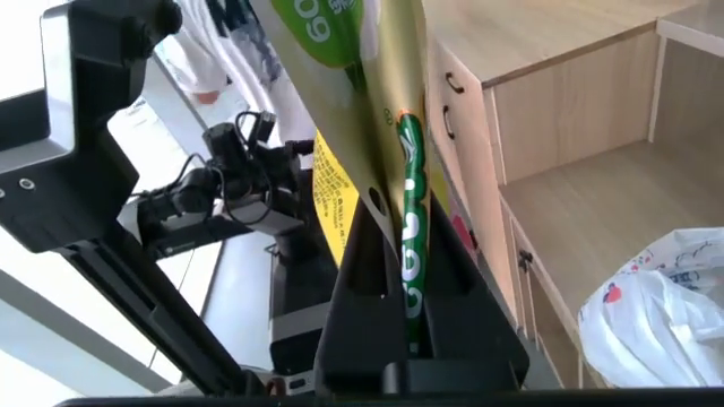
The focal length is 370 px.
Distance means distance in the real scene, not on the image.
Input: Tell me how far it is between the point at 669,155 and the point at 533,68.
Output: The segment joining the point at 669,155 and the point at 533,68 has a length of 32.5 cm.
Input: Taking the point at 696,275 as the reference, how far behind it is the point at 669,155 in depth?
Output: The difference in camera distance, the point at 669,155 minus the point at 696,275, is 17.5 cm.
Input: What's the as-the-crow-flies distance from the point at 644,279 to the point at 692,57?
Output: Taking depth into account, the point at 644,279 and the point at 692,57 are 49.1 cm apart.
